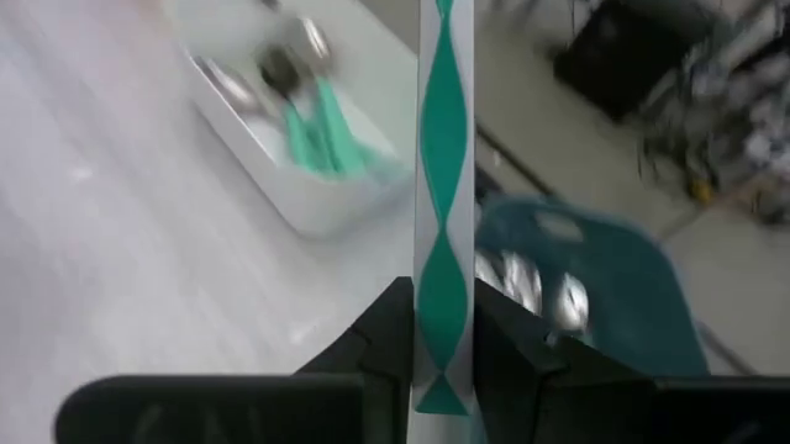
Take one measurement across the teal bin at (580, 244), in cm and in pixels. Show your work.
True span ≈ 14.6 cm
Edges: (506, 197), (705, 363)
Span in the image = sqrt((705 - 506)^2 + (363 - 197)^2) = 259 px
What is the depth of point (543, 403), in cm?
5.8
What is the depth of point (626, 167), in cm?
194.0
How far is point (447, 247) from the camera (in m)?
0.083
